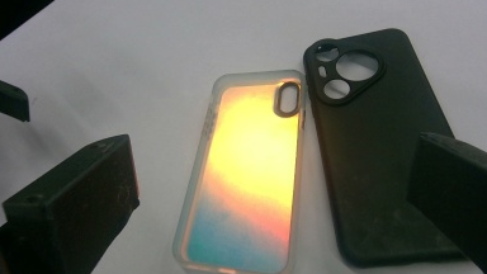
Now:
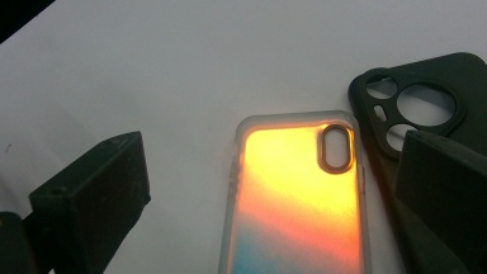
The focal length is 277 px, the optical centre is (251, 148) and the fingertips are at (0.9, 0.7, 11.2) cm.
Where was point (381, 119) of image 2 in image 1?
[322, 76]
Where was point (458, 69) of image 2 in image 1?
[387, 41]
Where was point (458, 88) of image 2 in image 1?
[382, 53]
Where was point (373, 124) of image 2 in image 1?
[315, 79]
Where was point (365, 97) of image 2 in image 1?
[313, 60]
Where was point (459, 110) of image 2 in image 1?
[380, 70]
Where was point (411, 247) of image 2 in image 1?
[328, 163]
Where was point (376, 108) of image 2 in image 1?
[319, 68]
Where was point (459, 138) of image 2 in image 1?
[376, 89]
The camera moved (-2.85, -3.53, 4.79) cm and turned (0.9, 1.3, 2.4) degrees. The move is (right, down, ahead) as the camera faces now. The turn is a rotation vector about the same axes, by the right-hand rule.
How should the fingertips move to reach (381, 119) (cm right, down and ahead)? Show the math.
Match in image 1: (322, 76)
Lens distortion: small
With the camera's turn undone = (322, 76) rotated by (-0.9, -1.3, -2.4) degrees = (312, 78)
Disparity in x = 312 - 381 = -69 px
Pixels from centre = 312 - 251 = 61 px
Depth = (focal length · move right - pixels from centre · move ahead) / disparity = (277 · (-2.85) - 61 · 4.79) / (-69) = (-789.45 - 292.19) / (-69) = -1081.64 / (-69) = 15.7 cm
Right of the camera = (x - centre x) · depth / focal length = (381 - 251) · 15.7 / 277 = 7.4 cm
Down from the camera = (y - centre y) · depth / focal length = (119 - 148) · 15.7 / 277 = -1.6 cm
From the fingertips = (right, down, depth) - fingertips = (7.4, -1.6, 15.7) - (0.9, 0.7, 11.2) = (6.5, -2.3, 4.5) cm
Is that point where the fingertips would close? no
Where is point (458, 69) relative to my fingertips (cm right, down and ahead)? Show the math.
Match in image 1: (387, 41)
Lens distortion: small
With the camera's turn undone = (387, 41) rotated by (-0.9, -1.3, -2.4) degrees = (374, 42)
Disparity in x = 374 - 458 = -84 px
Pixels from centre = 374 - 251 = 123 px
Depth = (focal length · move right - pixels from centre · move ahead) / disparity = (277 · (-2.85) - 123 · 4.79) / (-84) = (-789.45 - 589.17) / (-84) = -1378.62 / (-84) = 16.4 cm
Right of the camera = (x - centre x) · depth / focal length = (458 - 251) · 16.4 / 277 = 12.3 cm
Down from the camera = (y - centre y) · depth / focal length = (69 - 148) · 16.4 / 277 = -4.7 cm
From the fingertips = (right, down, depth) - fingertips = (12.3, -4.7, 16.4) - (0.9, 0.7, 11.2) = (11.4, -5.4, 5.2) cm
Is that point where the fingertips would close? no
